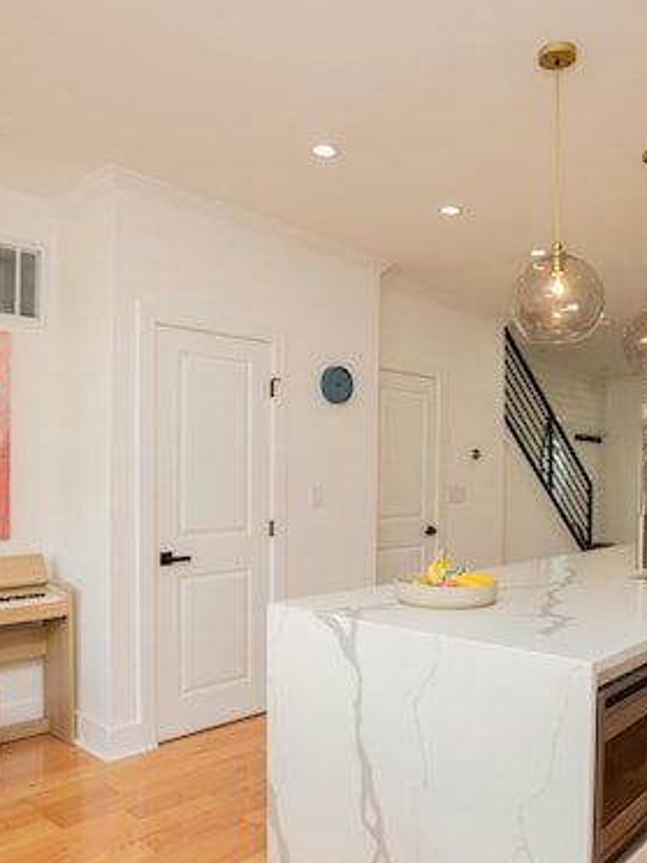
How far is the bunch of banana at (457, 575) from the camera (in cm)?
237.7
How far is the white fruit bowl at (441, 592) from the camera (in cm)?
227.3
